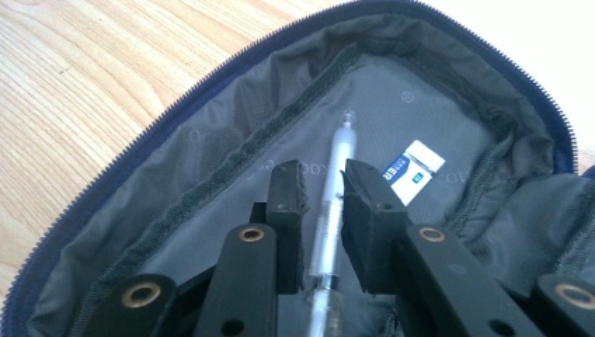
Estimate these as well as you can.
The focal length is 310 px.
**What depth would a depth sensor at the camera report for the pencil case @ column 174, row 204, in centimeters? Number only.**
12.7

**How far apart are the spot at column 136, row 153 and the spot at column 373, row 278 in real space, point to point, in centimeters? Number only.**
9.4

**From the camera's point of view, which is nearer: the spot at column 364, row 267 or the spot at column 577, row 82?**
spot at column 364, row 267

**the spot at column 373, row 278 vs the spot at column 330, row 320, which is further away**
spot at column 330, row 320

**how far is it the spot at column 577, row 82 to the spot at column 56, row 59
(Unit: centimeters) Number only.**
32.6

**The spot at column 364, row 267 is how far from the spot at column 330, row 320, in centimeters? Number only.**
5.1

